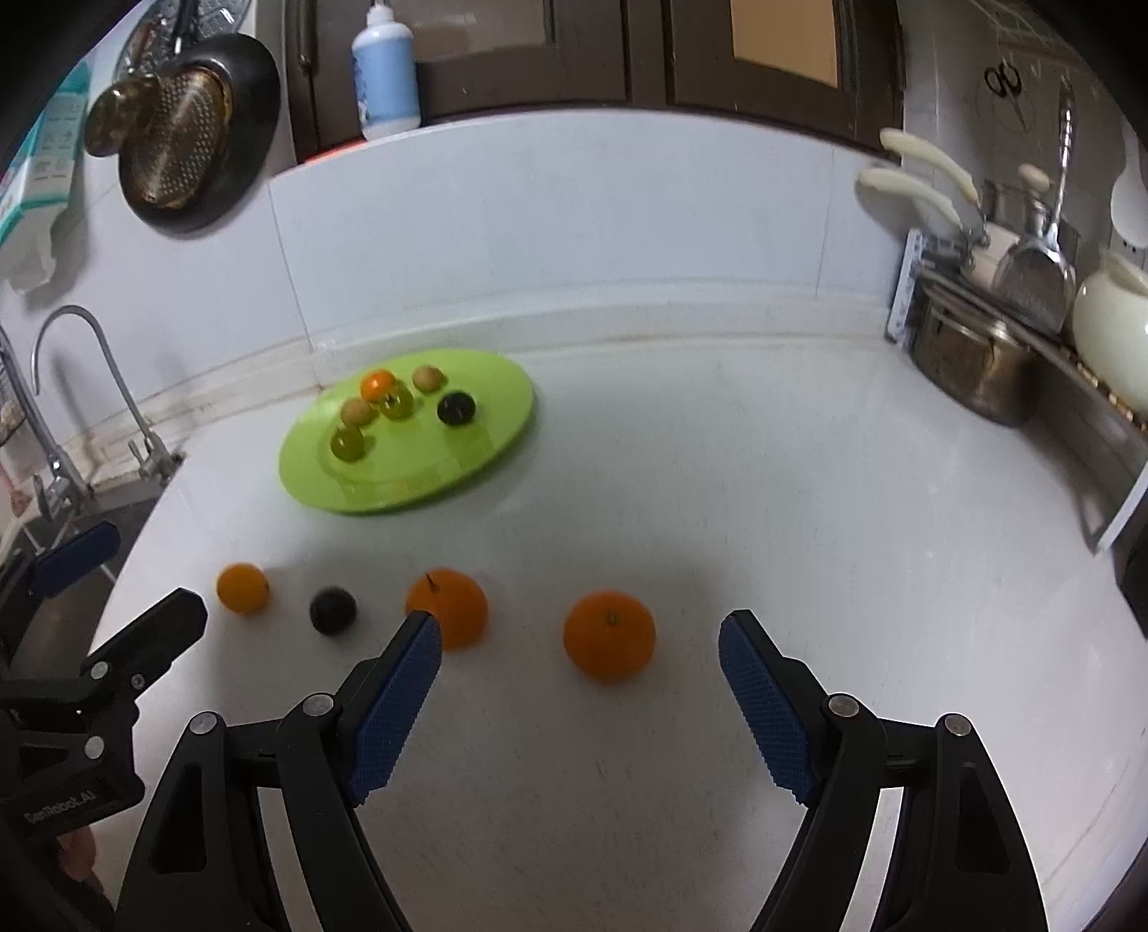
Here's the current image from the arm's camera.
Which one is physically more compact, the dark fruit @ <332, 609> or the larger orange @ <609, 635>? the dark fruit
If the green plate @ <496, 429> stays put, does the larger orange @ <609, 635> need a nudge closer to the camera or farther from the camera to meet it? farther
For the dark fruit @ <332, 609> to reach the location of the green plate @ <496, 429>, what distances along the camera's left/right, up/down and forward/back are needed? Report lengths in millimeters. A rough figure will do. right 69 millimeters, up 107 millimeters and forward 115 millimeters
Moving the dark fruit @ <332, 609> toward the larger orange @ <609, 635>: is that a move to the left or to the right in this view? right
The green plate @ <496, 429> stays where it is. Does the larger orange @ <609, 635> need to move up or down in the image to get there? up
